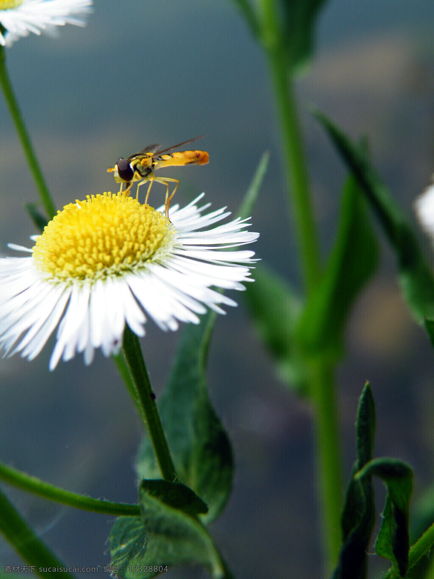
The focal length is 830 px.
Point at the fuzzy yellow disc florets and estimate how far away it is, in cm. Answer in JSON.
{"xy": [101, 238], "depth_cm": 6.0}
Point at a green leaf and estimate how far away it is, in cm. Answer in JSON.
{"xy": [194, 424], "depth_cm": 6.6}
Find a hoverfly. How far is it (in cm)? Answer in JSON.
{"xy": [152, 163], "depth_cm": 6.8}
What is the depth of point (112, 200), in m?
0.063
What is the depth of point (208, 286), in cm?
5.6
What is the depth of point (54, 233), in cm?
6.0
